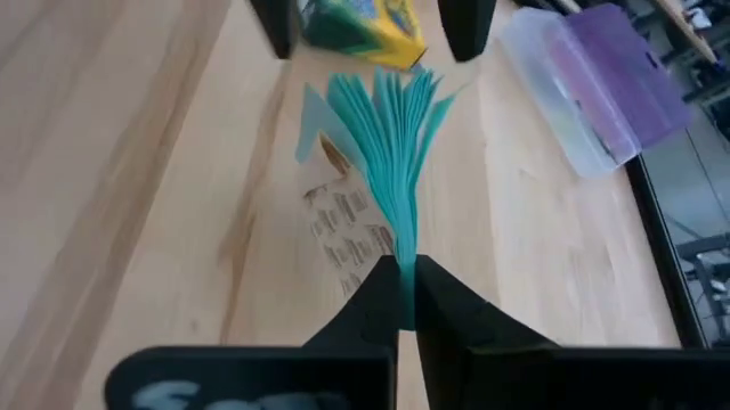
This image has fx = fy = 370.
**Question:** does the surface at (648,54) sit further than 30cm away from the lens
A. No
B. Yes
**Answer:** B. Yes

